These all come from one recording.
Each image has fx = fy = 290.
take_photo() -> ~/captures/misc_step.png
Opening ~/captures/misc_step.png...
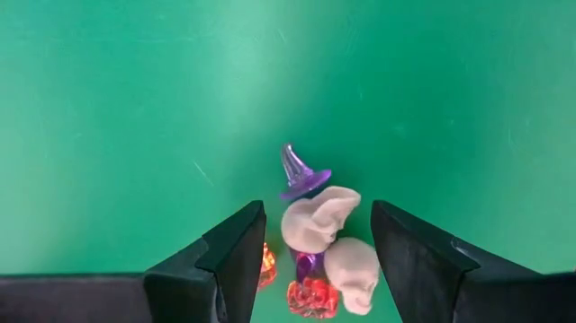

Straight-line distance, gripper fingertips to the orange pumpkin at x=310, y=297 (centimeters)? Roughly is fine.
3 centimeters

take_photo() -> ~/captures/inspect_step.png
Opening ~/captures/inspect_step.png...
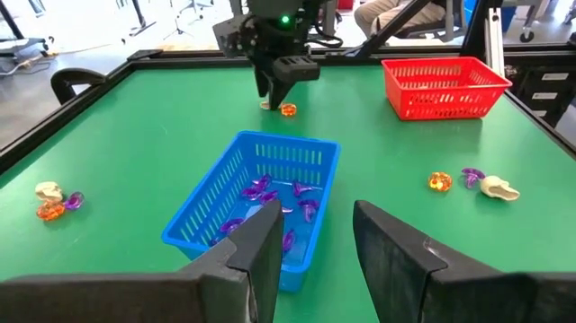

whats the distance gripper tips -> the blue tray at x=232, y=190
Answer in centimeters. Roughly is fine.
20 centimeters

